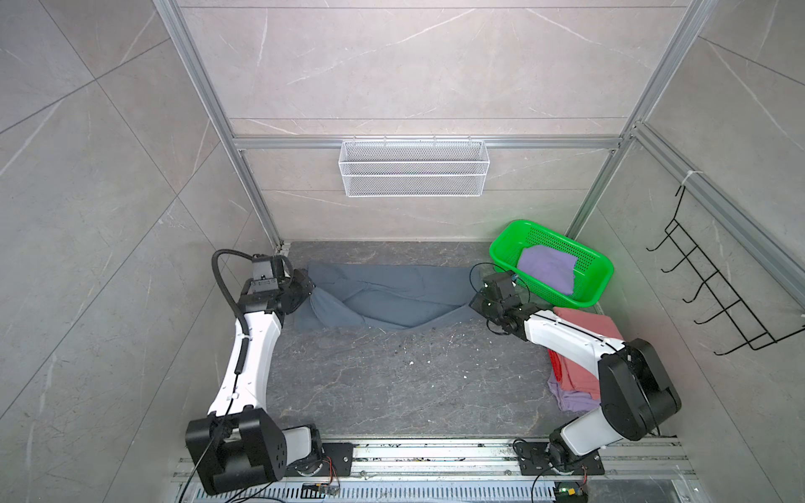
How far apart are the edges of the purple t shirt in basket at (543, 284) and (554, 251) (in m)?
0.153
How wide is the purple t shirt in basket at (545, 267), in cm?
19.2
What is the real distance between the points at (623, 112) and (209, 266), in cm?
112.9
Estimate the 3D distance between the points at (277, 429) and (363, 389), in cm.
43.0
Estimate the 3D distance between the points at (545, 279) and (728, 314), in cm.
47.3
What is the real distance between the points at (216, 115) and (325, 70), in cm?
33.6
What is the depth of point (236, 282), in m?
0.997
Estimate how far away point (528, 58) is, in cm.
77.4
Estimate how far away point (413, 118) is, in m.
0.889
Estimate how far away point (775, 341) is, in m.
0.562
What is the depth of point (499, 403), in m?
0.842
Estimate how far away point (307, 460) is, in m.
0.687
